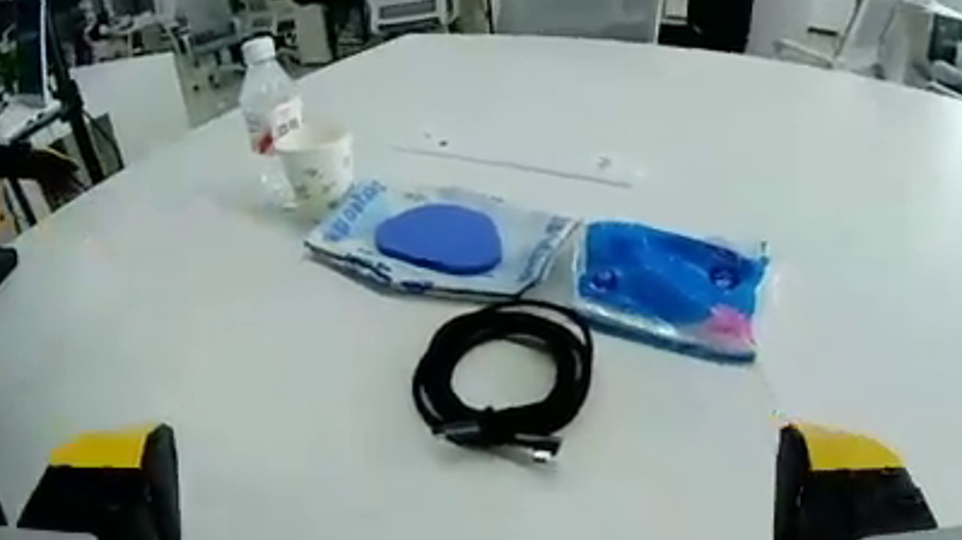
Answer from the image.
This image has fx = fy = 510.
Query: Give me the width of the paper cup at pixel x=317, y=150, please. Give it in cm.
Result: 6.5 cm
